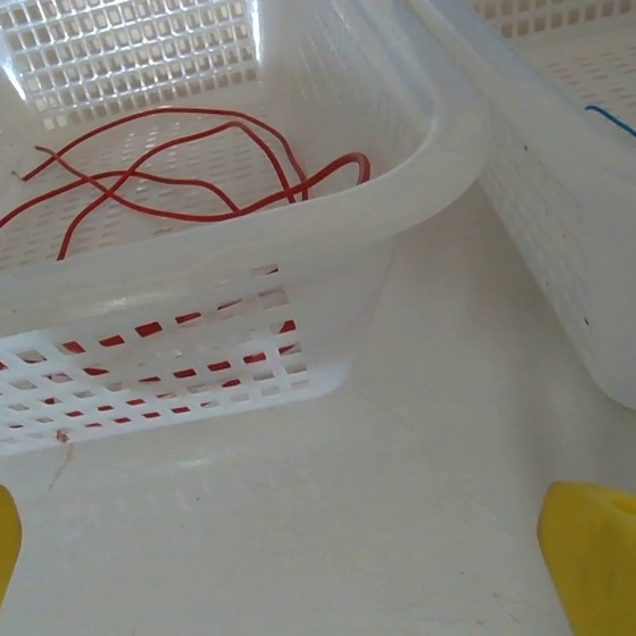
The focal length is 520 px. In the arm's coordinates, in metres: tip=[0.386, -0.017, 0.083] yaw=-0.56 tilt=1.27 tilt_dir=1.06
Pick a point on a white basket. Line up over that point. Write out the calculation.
White basket: pixel (175, 325)
Spot straight below the gripper: (323, 630)
Error right in the picture ≈ -0.023 m
Error up in the picture ≈ 0.046 m
Picture right, in the arm's axes = (cos(yaw), sin(yaw)) = (cos(-0.56), sin(-0.56)) = (0.847, -0.531)
Picture up, in the arm's axes = (-sin(yaw), cos(yaw)) = (0.531, 0.847)
Move = error right × picture right + error up × picture up = -0.023 × (0.847, -0.531) + 0.046 × (0.531, 0.847) = (0.005, 0.051) m
Target = tip + move = (0.386, -0.017) + (0.005, 0.051) = (0.391, 0.034) m
Distance to move = √(0.005² + 0.051²) = 0.051 m
Already lined up (within 0.02 m)? 0.051 ≥ 0.02, so no
